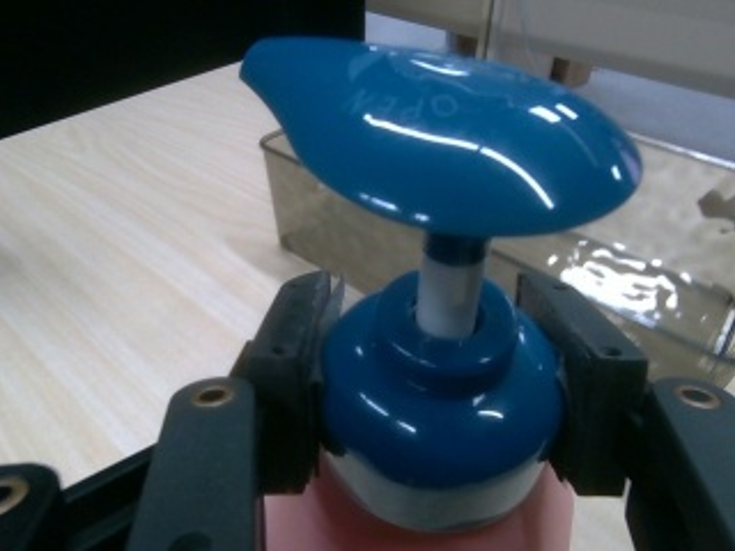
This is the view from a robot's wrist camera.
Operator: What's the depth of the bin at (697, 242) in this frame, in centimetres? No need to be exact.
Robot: Around 31 centimetres
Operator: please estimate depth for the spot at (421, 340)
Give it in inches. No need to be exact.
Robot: Around 3 inches
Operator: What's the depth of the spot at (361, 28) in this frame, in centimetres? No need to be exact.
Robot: Around 146 centimetres
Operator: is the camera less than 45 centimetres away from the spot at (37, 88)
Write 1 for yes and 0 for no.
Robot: 0
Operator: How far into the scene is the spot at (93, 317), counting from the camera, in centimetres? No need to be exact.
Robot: Around 30 centimetres
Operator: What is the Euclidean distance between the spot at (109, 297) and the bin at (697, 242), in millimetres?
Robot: Around 366 millimetres
